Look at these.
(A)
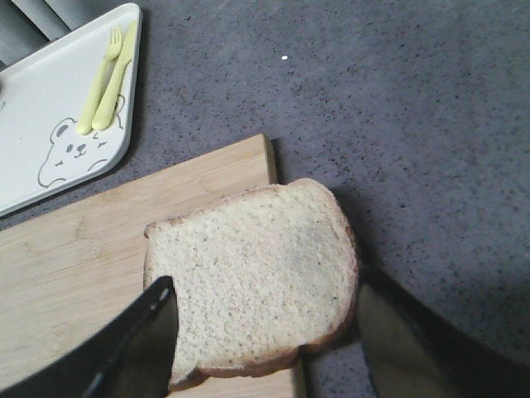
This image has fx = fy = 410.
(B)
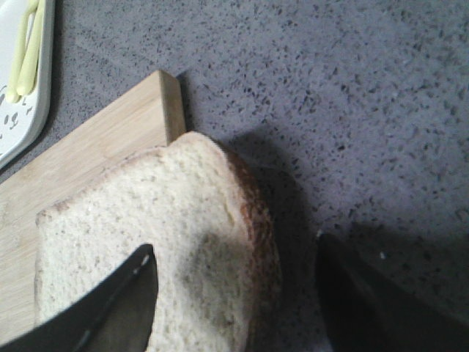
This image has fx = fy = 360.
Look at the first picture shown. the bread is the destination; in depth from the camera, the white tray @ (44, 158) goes closer
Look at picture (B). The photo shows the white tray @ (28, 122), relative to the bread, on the left.
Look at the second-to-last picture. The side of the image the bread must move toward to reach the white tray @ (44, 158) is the left.
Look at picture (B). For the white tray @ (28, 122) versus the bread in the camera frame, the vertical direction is up.
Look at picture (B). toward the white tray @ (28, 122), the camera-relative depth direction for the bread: farther
